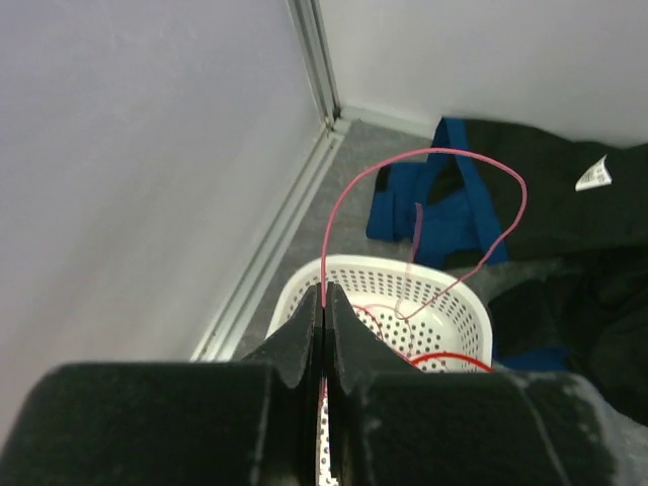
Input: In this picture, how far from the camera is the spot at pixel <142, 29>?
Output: 13.5 inches.
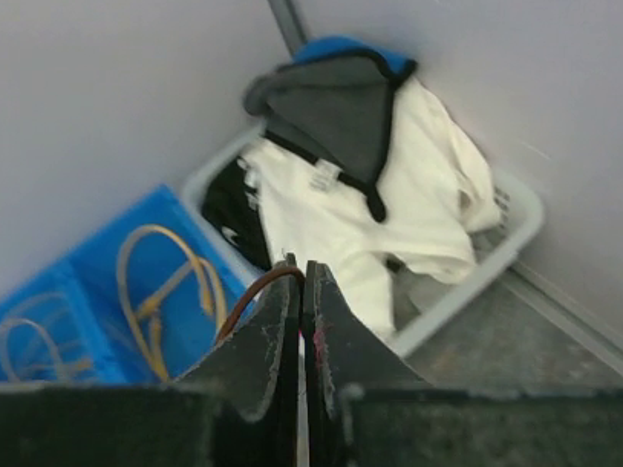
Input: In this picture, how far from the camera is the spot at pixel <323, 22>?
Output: 27.2 inches.
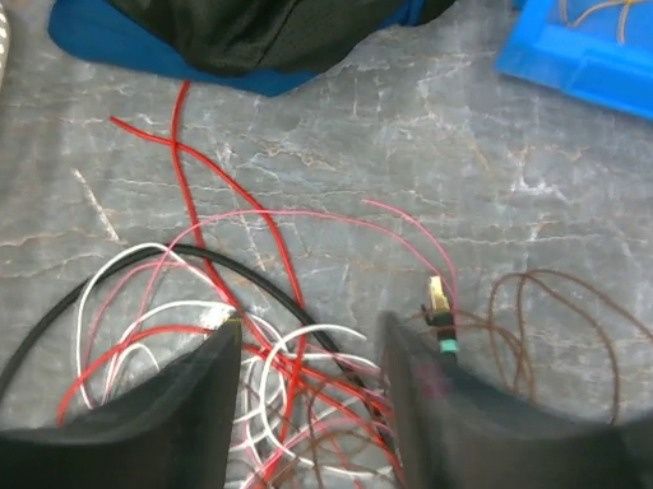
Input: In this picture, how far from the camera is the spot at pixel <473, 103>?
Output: 12.4 inches.
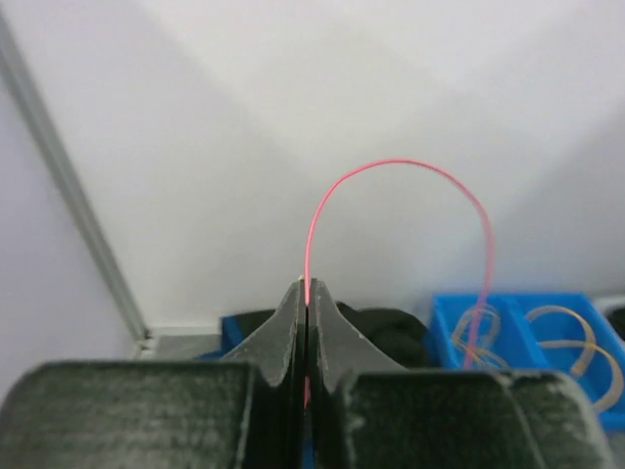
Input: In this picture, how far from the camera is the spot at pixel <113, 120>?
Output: 25.2 inches.
